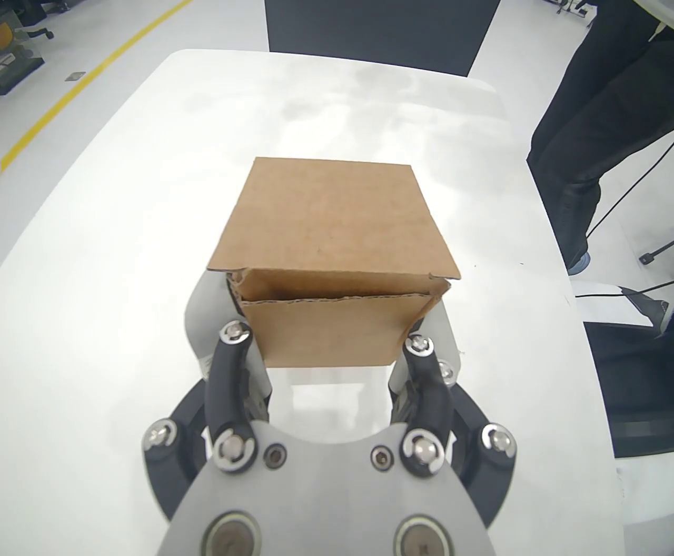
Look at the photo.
(1) Depth of point column 285, row 397 from the viewer? Answer in a sentence.
Solution: It's roughly 8 inches from the lens.
(2) Next: depth of point column 83, row 349 minus depth of point column 395, row 250. Answer in a sentence.
Solution: The gap is 5 inches.
(3) How far away does point column 383, row 106 sit from the point where this was shot? Answer in a sentence.
Solution: The camera is 15 inches from point column 383, row 106.
(4) how far away is point column 325, row 174 from the camera in this shot
Tell me briefly.
Solution: 5 inches from the camera.
(5) What distance separates point column 83, row 349 from point column 395, row 250? Tell me briefly.
Solution: Straight line: 11 inches.
